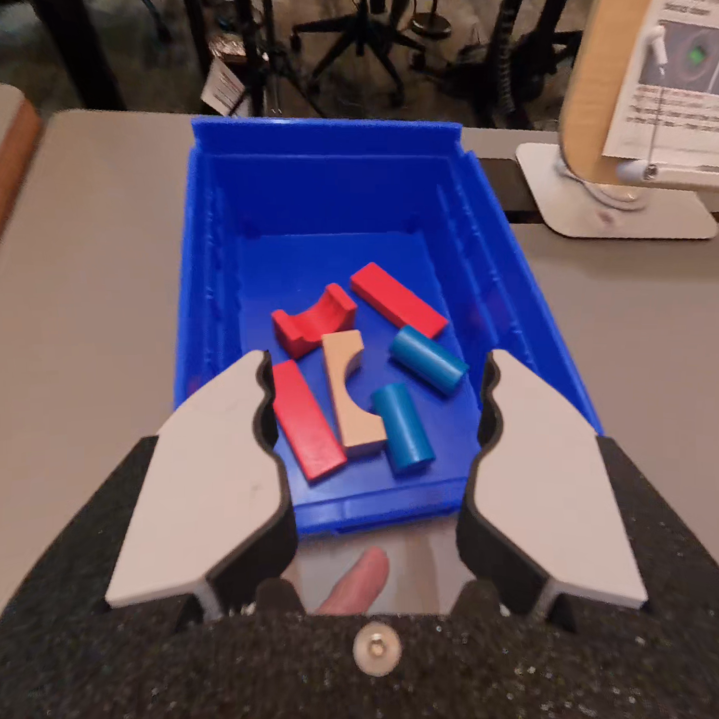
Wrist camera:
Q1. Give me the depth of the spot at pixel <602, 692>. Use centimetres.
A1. 4.1

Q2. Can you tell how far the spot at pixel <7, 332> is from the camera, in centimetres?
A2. 31.6

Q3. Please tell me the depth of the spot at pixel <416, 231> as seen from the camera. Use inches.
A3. 16.1

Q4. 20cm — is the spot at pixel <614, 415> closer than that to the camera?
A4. No.

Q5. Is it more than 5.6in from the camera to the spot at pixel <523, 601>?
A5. No.

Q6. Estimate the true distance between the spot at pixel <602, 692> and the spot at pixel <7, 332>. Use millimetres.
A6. 409

